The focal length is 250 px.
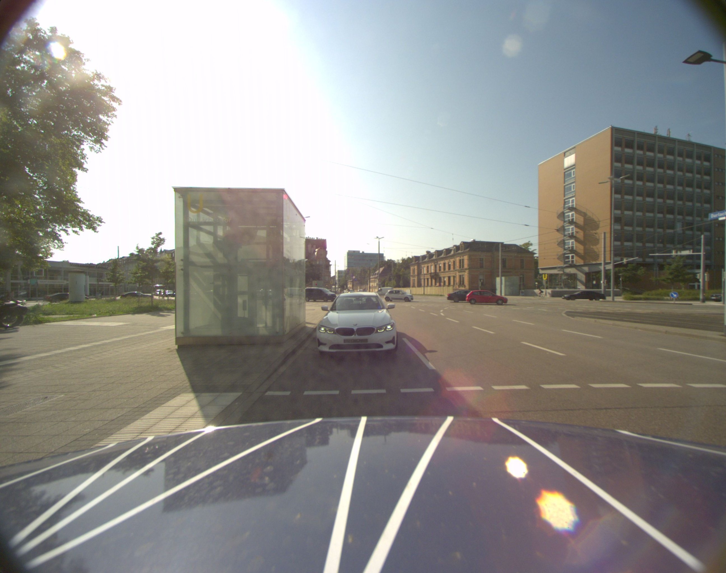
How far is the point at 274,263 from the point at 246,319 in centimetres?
163

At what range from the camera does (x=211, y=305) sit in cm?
665

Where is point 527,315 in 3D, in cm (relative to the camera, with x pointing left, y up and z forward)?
(-1017, -162, 1593)

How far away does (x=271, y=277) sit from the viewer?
671 centimetres

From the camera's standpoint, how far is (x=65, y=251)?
2140 centimetres

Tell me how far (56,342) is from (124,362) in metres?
4.23

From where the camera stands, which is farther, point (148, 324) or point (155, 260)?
point (155, 260)

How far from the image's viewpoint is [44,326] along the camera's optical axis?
1047 centimetres

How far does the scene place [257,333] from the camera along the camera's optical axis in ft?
22.0

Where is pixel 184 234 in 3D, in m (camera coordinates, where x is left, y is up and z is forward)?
(4.65, 1.43, 6.58)

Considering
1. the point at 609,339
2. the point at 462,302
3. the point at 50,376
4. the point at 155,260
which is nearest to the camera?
the point at 50,376

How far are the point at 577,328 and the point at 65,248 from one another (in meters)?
36.4

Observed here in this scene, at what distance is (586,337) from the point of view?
27.5 feet

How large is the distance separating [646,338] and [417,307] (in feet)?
47.3

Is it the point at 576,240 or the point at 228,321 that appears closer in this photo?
the point at 228,321

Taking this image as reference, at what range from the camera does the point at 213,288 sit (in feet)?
23.4

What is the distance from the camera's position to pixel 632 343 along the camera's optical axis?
25.0ft

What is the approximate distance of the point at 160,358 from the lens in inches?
247

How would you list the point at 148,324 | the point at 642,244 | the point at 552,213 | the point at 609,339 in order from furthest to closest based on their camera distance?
the point at 552,213 > the point at 642,244 > the point at 148,324 > the point at 609,339

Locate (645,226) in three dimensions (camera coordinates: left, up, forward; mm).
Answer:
(-67035, 14930, 60805)

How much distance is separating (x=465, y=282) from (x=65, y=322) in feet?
217

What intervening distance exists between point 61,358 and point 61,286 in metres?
67.4
